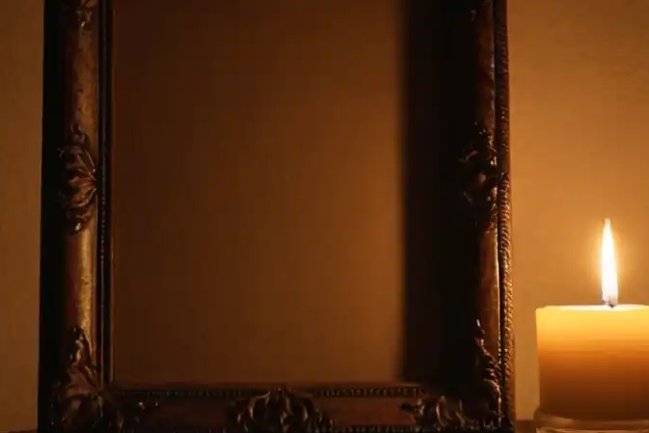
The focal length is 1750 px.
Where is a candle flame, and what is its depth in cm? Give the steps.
Pixel: (609, 268)
Opposite edges: (606, 220), (610, 305)
Size in the image = sqrt((610 - 606)^2 + (305 - 220)^2) = 85 px
Physical size: about 4.3 cm
Distance = focal length * physical size / size in the image = 1750 * 4.3 / 85 = 88.5 cm
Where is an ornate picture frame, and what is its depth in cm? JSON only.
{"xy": [93, 157], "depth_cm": 86.6}
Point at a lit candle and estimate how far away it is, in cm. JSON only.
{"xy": [608, 361], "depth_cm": 84.8}
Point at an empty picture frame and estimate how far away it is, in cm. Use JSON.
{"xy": [275, 179], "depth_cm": 87.9}
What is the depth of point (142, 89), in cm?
88.4
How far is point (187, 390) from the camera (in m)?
0.85
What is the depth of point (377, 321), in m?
0.87
